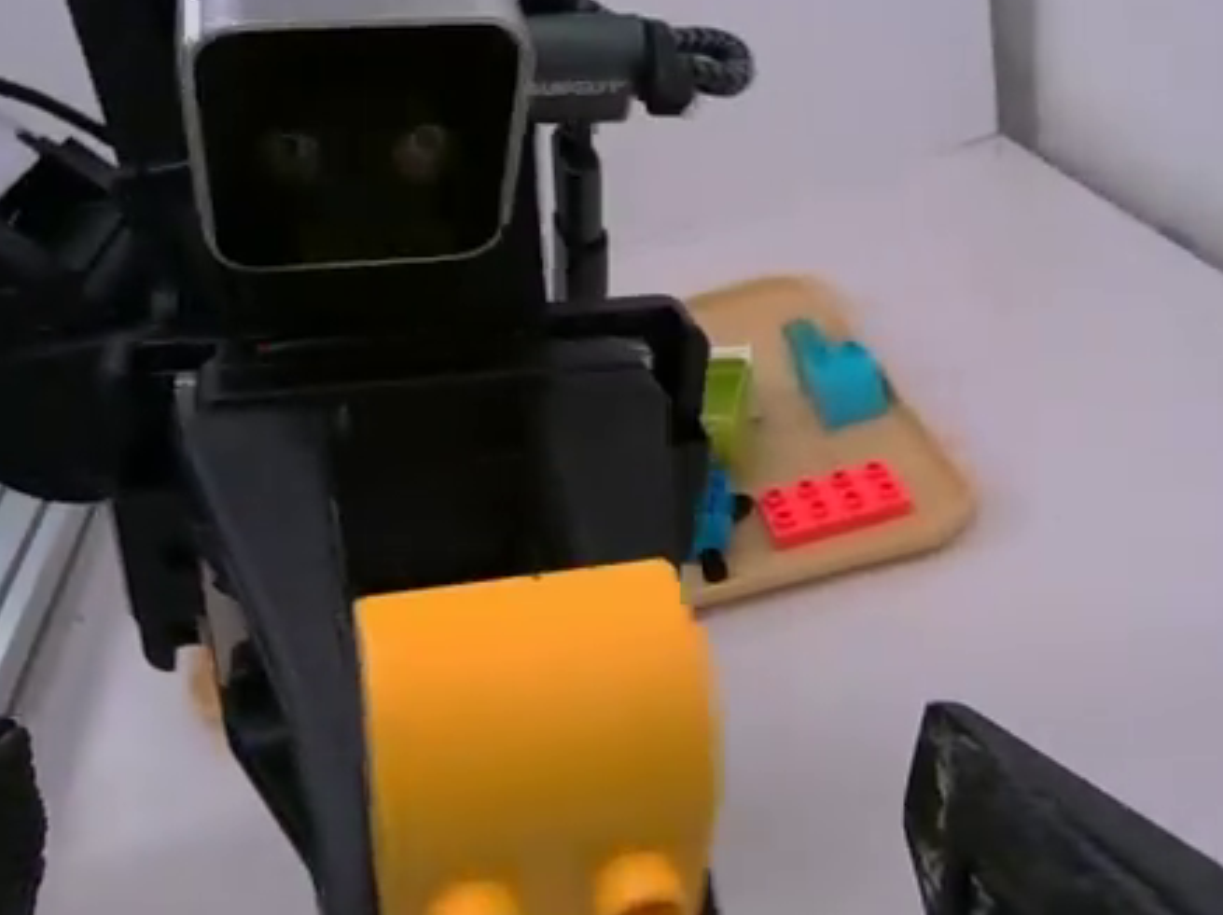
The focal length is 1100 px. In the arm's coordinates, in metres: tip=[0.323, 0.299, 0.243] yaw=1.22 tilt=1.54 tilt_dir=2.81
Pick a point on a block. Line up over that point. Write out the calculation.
Block: at (544, 765)
Where the gripper would land: (467, 773)
Error right in the picture: about 0.006 m
Error up in the picture: about 0.001 m
Picture right, in the arm's axes = (cos(yaw), sin(yaw)) = (cos(1.22), sin(1.22)) = (0.344, 0.939)
Picture up, in the arm's axes = (-sin(yaw), cos(yaw)) = (-0.939, 0.344)
Move = error right * picture right + error up * picture up = 0.006 * (0.344, 0.939) + 0.001 * (-0.939, 0.344) = (0.001, 0.006) m
Goal = tip + move = (0.323, 0.299) + (0.001, 0.006) = (0.324, 0.305) m
Length of the move = sqrt(0.001^2 + 0.006^2) = 0.006 m
Already lined up (within 0.02 m)? 0.006 < 0.02, so yes
